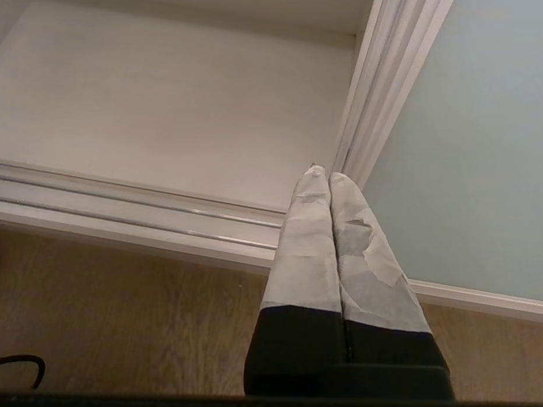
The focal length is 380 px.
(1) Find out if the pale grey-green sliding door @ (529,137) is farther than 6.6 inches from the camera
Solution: Yes
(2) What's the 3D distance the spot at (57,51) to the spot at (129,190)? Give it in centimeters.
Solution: 38.7 centimeters
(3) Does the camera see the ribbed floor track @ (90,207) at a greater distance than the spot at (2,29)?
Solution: No
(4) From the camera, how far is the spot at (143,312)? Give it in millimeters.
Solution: 689 millimeters
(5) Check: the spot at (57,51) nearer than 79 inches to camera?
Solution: Yes
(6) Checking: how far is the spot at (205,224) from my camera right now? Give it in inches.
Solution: 27.4 inches
